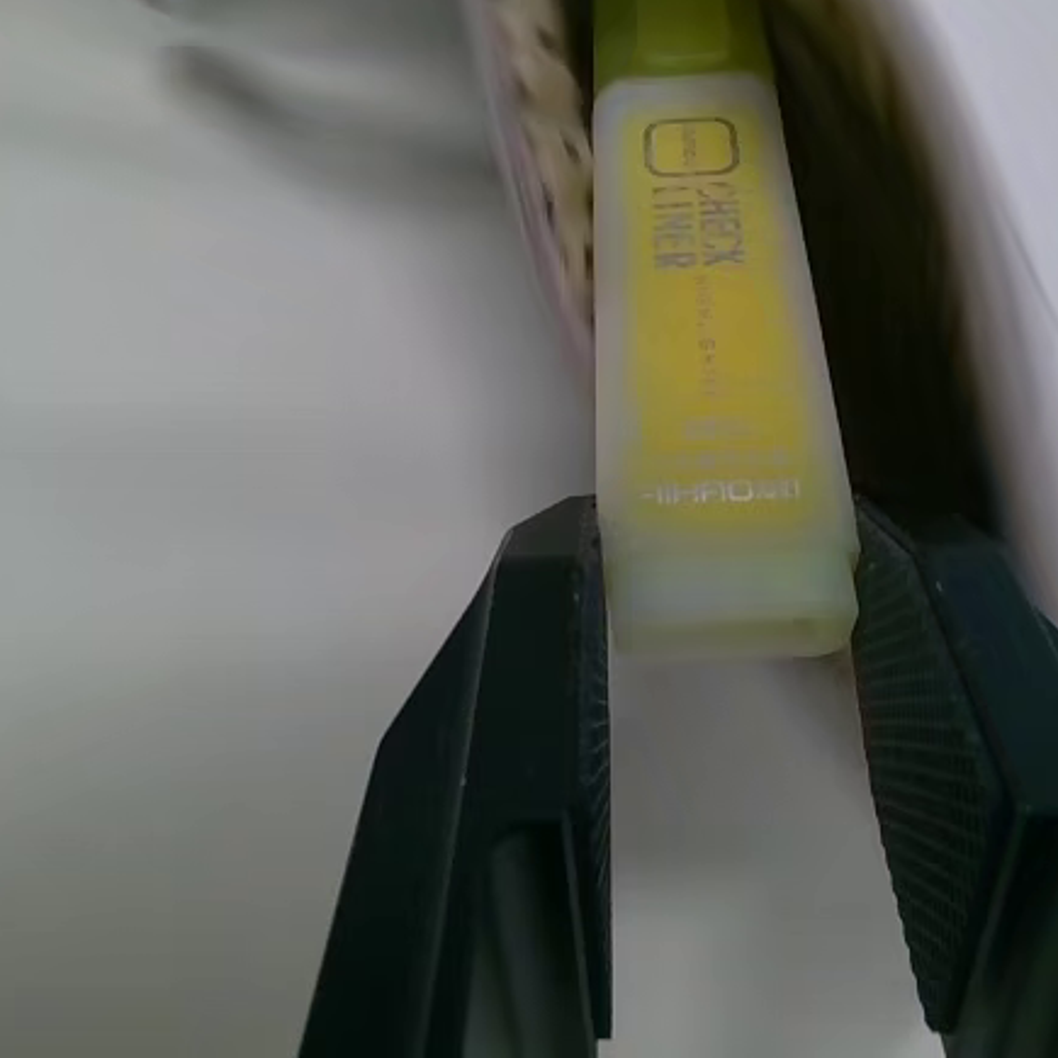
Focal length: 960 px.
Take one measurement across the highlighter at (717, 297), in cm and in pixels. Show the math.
Real span ≈ 2.3 cm
Opposite edges: (596, 310), (811, 287)
Apparent span = √((811 − 596)² + (310 − 287)²) = 216 px
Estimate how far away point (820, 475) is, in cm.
9.2
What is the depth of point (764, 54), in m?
0.121
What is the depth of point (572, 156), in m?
0.123
